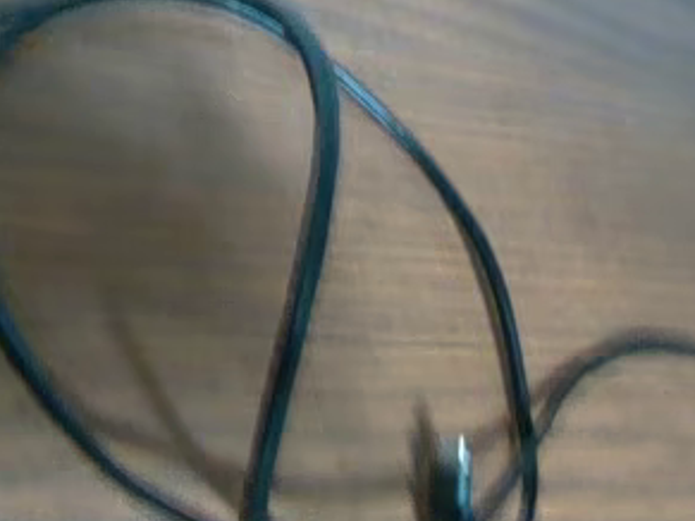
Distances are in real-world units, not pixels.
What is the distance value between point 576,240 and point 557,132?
0.04 metres

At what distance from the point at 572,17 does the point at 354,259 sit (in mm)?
144

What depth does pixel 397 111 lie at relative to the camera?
9.79 inches

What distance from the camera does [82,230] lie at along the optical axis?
0.19m

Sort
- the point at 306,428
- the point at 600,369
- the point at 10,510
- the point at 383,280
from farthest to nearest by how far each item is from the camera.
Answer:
the point at 600,369
the point at 383,280
the point at 306,428
the point at 10,510

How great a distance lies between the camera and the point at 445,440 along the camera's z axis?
0.22 metres

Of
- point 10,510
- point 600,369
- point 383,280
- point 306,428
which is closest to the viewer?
point 10,510

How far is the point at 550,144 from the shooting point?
278 millimetres

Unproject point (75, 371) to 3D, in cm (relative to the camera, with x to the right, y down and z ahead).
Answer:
(-6.4, 2.6, 17.9)

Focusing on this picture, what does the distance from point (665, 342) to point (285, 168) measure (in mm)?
153

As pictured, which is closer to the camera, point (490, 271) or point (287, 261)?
point (287, 261)

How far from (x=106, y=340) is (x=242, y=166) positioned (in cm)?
6.2

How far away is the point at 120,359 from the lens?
18.5 cm

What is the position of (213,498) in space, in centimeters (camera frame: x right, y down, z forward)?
(-3.3, 5.9, 18.6)

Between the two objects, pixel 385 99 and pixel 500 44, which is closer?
pixel 385 99

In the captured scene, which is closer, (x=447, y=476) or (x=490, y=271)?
(x=447, y=476)

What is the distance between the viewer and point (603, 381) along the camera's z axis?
10.20 inches

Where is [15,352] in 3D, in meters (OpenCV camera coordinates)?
(-0.076, 0.021, 0.173)

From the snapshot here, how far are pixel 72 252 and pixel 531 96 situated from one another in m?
0.17

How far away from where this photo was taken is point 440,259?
0.24m

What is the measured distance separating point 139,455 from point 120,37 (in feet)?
0.36

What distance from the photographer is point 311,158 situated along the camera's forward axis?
22.8 cm

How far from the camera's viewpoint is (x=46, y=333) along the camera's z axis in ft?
0.59
